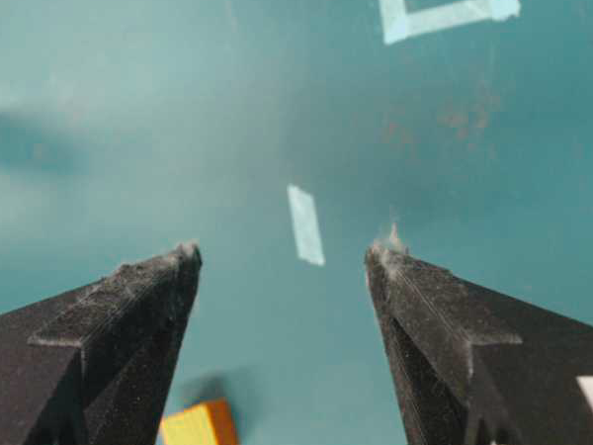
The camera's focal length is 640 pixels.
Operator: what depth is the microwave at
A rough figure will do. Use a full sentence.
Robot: This photo doesn't show any microwave.
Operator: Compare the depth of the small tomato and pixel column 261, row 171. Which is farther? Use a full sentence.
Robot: I can't answer that: there isn't a small tomato in the photo.
